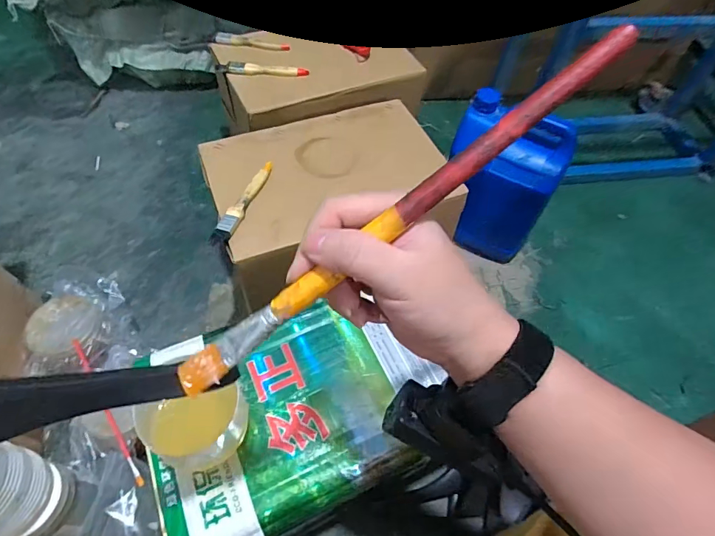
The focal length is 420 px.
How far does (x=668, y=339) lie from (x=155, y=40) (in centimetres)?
135.4

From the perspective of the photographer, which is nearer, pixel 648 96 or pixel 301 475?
pixel 301 475

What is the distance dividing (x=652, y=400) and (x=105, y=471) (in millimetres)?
891

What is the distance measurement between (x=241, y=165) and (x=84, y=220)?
49.1 cm

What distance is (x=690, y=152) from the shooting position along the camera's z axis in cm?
100.5

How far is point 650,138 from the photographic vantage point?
1.085 metres

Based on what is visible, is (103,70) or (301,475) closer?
(301,475)

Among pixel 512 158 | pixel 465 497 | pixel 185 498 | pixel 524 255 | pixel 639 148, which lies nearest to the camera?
pixel 185 498

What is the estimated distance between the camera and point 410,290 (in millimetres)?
204

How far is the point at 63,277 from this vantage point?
2.368 ft

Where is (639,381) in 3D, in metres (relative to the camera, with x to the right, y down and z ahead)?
(0.536, 0.216, 0.808)

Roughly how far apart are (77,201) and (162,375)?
89.5cm

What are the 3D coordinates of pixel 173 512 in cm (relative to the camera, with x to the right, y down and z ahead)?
(-17.7, 23.5, 40.8)

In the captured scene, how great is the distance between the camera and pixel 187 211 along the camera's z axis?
2.957ft

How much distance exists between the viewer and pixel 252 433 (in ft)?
1.461

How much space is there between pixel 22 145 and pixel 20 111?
0.122 meters

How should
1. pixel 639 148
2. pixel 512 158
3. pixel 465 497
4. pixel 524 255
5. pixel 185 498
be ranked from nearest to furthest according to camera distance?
1. pixel 185 498
2. pixel 465 497
3. pixel 512 158
4. pixel 524 255
5. pixel 639 148

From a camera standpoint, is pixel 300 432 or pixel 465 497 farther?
pixel 465 497

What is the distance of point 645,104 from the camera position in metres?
1.089

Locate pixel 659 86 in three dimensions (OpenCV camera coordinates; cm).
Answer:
(76.1, -45.9, 107.1)

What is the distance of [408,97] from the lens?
736mm

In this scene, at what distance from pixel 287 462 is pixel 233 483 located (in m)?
0.055

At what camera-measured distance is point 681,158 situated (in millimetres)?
1017
